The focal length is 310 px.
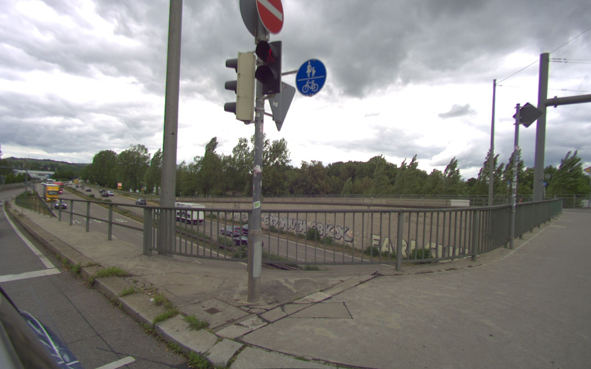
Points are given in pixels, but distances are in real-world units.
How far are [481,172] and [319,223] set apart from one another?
24.7 metres

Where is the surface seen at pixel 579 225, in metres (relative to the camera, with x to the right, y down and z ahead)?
(12.11, 1.72, 12.87)

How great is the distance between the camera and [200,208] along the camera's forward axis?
533cm

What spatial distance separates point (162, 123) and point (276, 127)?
340 cm

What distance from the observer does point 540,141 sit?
47.6 feet

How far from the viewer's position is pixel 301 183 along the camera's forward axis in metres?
57.8

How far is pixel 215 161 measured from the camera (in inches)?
3083

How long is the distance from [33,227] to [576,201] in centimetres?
4480

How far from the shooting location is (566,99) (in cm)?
1391

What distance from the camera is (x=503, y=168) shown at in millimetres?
43116

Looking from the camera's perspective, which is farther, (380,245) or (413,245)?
(380,245)

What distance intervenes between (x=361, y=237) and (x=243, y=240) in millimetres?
15927

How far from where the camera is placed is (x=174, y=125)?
21.9ft

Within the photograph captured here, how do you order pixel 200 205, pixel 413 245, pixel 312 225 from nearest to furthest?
pixel 200 205, pixel 413 245, pixel 312 225

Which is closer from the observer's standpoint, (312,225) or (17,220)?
(17,220)

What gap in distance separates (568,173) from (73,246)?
43.7 m

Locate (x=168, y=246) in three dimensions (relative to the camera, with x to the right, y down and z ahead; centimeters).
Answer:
(-1392, 700, 3495)

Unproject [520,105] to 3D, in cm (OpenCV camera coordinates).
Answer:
(523, -174, 698)

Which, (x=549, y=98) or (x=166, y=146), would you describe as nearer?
(x=166, y=146)

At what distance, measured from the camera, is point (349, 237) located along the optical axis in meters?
39.5

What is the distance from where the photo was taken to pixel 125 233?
136ft

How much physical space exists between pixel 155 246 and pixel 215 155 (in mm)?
47235

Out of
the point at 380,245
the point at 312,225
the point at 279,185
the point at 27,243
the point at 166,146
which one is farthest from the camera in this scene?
the point at 279,185
